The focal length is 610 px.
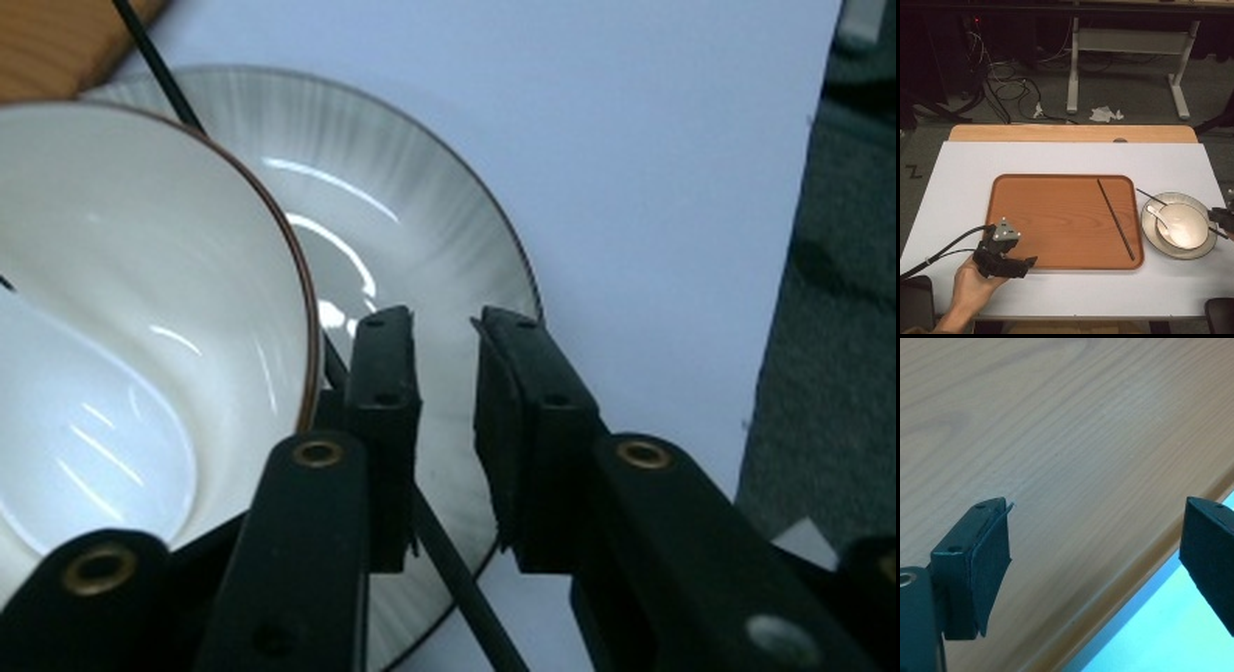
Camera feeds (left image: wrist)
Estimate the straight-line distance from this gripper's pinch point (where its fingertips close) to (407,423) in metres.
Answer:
0.036

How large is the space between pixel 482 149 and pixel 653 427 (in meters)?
0.107

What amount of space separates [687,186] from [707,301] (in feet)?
0.141

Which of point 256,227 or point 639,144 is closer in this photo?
point 256,227

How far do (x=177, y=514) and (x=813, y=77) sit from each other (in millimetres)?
263

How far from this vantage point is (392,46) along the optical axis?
227 mm

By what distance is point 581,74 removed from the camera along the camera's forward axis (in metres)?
0.230

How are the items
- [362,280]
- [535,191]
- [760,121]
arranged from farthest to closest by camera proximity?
[760,121] > [535,191] > [362,280]

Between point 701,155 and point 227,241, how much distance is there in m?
0.169

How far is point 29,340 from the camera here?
12.6 cm

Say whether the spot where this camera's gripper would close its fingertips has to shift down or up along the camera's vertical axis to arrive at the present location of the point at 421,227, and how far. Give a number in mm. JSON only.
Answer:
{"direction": "up", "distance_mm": 38}

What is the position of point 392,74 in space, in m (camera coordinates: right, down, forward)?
(-0.020, -0.096, 0.222)

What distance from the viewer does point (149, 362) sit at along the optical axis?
15.2 cm

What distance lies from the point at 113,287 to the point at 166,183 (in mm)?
41

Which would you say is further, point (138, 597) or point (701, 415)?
point (701, 415)

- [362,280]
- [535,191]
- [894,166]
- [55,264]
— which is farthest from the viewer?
[894,166]

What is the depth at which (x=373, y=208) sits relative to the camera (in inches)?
7.30

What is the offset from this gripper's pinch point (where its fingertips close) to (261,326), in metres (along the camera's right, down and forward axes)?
(-0.042, -0.009, 0.026)

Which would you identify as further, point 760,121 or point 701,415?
point 760,121

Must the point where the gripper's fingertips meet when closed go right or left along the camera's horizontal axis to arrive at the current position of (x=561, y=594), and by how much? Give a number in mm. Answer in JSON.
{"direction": "right", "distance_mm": 31}

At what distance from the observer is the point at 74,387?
0.131 m

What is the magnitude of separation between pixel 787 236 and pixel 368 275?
0.140m

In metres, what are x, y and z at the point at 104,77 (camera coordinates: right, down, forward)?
(-0.124, -0.094, 0.208)

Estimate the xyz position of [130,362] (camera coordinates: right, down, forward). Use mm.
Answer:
(-82, 7, 151)

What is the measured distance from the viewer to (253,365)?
0.476 feet

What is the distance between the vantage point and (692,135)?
0.224m

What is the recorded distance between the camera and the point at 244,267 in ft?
0.433
